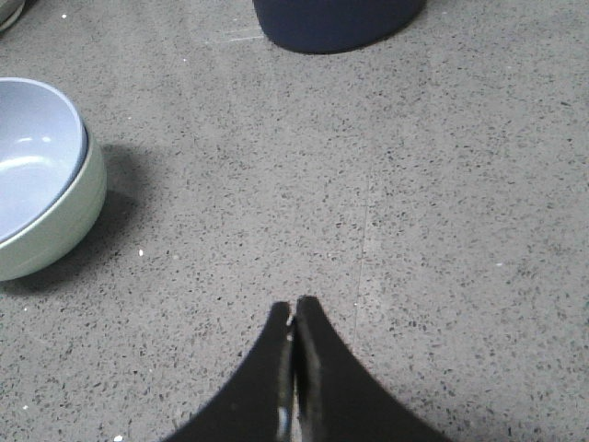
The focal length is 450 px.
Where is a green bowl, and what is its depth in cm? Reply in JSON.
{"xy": [55, 230], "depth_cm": 26.9}
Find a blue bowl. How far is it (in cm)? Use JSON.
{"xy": [32, 156], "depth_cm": 34.6}
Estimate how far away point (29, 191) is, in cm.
34.4
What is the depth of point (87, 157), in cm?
28.4
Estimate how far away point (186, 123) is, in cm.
37.8
